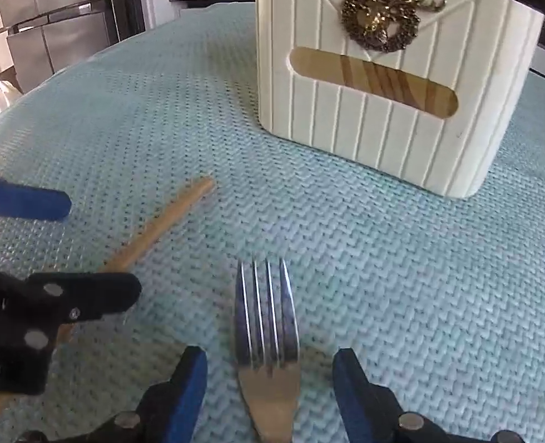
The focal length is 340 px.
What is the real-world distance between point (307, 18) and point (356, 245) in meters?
0.123

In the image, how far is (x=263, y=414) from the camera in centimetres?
10.6

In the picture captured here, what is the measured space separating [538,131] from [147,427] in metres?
0.409

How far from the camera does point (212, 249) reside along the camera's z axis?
0.160 metres

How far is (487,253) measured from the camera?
159 mm

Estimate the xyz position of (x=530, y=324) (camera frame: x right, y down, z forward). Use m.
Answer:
(0.129, 0.046, 0.129)

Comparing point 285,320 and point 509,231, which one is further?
point 509,231

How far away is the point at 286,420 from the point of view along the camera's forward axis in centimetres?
10.5

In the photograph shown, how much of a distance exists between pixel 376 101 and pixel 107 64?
37.4cm

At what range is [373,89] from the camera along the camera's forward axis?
0.562ft

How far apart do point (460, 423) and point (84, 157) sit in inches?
10.95

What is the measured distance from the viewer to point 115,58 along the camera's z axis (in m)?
0.396

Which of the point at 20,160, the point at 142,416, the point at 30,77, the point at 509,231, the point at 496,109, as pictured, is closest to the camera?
the point at 142,416

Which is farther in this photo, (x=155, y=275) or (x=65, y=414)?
(x=155, y=275)

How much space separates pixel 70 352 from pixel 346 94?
0.189 m

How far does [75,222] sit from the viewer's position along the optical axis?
177mm

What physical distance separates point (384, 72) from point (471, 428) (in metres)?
0.170

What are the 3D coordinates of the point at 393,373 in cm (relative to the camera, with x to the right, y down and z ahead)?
(4.8, 5.8, 11.7)

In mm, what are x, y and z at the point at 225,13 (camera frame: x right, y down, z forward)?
(-84, -389, 546)

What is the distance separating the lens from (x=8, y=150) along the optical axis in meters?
0.249

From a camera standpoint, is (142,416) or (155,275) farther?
(155,275)

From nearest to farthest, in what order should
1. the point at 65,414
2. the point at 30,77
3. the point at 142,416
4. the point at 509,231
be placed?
1. the point at 142,416
2. the point at 65,414
3. the point at 509,231
4. the point at 30,77

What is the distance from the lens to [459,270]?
15.0 cm
